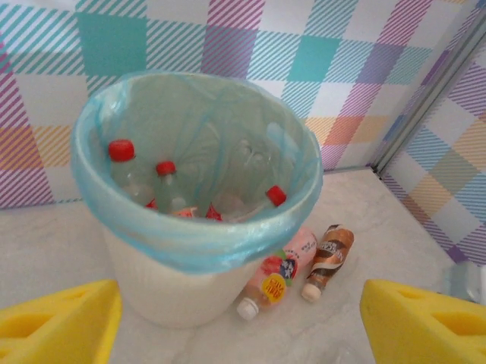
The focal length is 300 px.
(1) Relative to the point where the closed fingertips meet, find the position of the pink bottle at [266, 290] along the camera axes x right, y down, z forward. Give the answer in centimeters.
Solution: (4.3, 13.4, 37.7)
